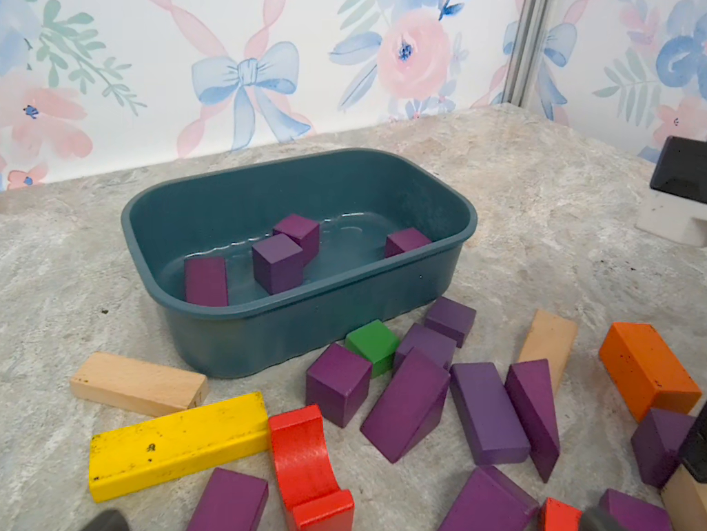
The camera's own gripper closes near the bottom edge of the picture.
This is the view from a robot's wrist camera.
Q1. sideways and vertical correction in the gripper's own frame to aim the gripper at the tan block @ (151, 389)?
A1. Left 11.8 centimeters and down 9.5 centimeters.

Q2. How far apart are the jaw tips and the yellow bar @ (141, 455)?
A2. 18.4 centimeters.

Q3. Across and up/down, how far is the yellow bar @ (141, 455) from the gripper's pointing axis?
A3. Left 10.9 centimeters and down 10.2 centimeters.

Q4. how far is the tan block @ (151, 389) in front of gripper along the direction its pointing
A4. 14.7 centimeters.

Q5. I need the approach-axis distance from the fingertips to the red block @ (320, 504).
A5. 8.0 centimeters.

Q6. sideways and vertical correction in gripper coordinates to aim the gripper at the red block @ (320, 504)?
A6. Left 1.6 centimeters and down 10.0 centimeters.

